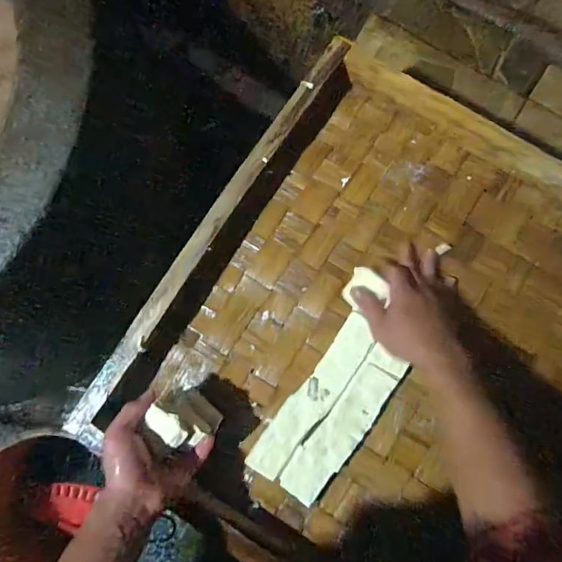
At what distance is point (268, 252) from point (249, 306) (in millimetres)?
74

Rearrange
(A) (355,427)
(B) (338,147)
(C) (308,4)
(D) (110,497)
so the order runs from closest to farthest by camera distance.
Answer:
(D) (110,497) < (A) (355,427) < (B) (338,147) < (C) (308,4)

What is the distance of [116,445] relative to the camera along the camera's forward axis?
0.488m

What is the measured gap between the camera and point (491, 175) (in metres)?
0.600

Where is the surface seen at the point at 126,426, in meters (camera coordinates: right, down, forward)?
(-0.159, 0.153, 0.499)

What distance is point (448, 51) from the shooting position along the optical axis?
2.569 feet

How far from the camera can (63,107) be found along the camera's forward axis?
0.781 metres

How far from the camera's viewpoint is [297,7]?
869mm

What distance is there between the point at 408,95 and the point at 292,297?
309 millimetres

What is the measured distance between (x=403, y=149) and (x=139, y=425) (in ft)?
1.558

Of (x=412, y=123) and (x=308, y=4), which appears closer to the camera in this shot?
(x=412, y=123)

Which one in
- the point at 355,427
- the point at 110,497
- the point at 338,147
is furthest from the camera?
the point at 338,147

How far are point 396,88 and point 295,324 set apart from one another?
33.9cm

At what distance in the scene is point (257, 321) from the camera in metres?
0.601

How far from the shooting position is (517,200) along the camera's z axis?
0.595 m

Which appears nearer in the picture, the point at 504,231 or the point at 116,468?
the point at 116,468

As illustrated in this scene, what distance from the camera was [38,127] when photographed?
774 millimetres

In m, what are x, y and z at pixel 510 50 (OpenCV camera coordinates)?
(0.392, -0.392, 0.745)

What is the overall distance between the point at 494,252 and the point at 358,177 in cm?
20.7

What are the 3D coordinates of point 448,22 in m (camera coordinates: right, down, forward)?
(0.295, -0.451, 0.772)

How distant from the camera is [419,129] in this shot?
2.044 feet

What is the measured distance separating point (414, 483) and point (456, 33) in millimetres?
727

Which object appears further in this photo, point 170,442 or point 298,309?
point 298,309
